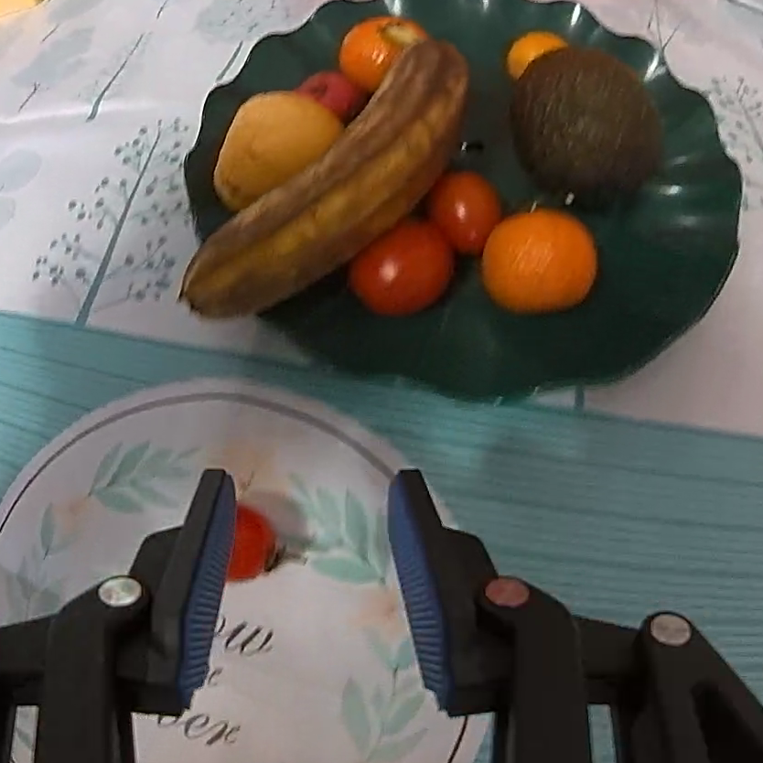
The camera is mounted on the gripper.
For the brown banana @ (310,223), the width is three centimetres.
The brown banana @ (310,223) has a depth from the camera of seventeen centimetres.
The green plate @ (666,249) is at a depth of eighteen centimetres.
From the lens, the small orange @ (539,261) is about seventeen centimetres away.
